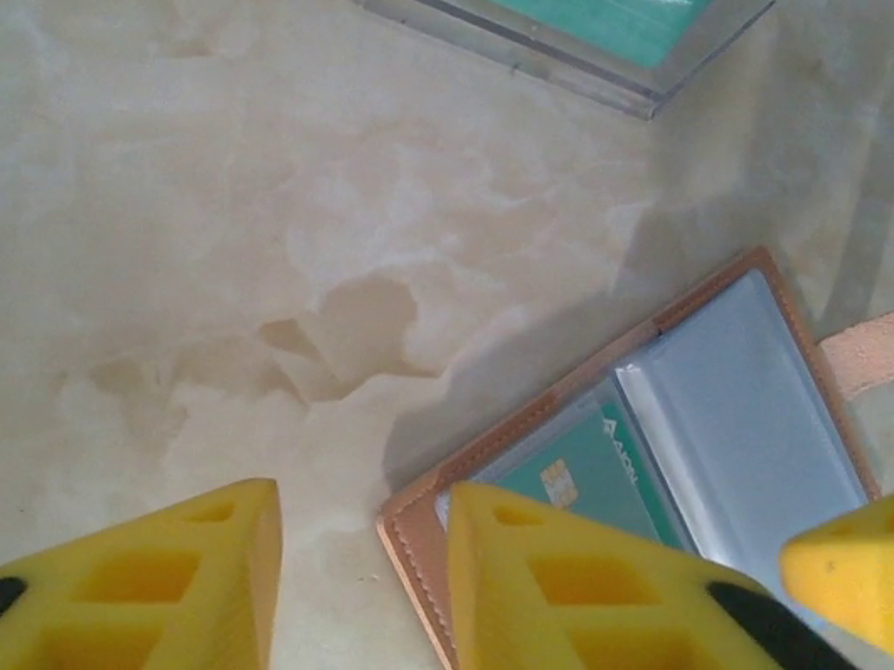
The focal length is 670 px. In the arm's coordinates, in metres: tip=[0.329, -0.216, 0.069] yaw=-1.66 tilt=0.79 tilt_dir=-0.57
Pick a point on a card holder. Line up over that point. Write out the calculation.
Card holder: pixel (716, 398)
Spot straight below the gripper: (254, 483)
Error right in the picture ≈ 0.131 m
Error up in the picture ≈ 0.021 m
Picture right, in the arm's axes = (cos(yaw), sin(yaw)) = (cos(-1.66), sin(-1.66)) = (-0.089, -0.996)
Picture up, in the arm's axes = (-sin(yaw), cos(yaw)) = (0.996, -0.089)
Move = error right · picture right + error up · picture up = 0.131 · (-0.089, -0.996) + 0.021 · (0.996, -0.089) = (0.009, -0.132) m
Goal = tip + move = (0.329, -0.216) + (0.009, -0.132) = (0.338, -0.348) m
Length of the move = √(0.009² + (-0.132)²) = 0.132 m
Already lined up (within 0.02 m)? 0.132 ≥ 0.02, so no
